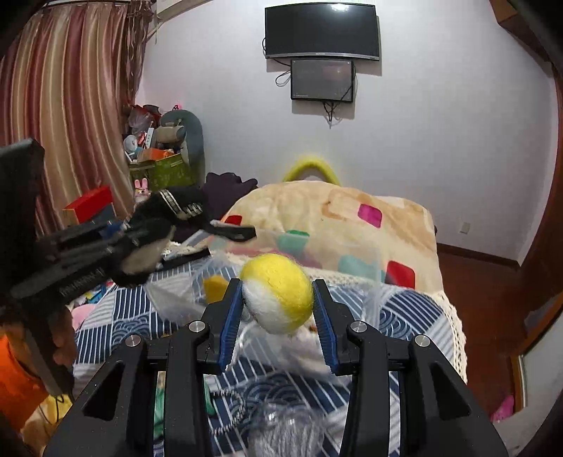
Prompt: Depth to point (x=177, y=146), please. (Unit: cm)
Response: I'd estimate 152.1 cm.

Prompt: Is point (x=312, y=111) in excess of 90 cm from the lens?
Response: yep

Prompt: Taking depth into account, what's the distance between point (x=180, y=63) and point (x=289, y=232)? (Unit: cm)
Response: I get 179.9 cm.

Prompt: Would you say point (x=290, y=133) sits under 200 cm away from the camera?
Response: yep

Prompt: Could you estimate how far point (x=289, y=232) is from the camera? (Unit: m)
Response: It's 0.623 m away.

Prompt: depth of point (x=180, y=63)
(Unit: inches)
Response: Around 50.6 in.

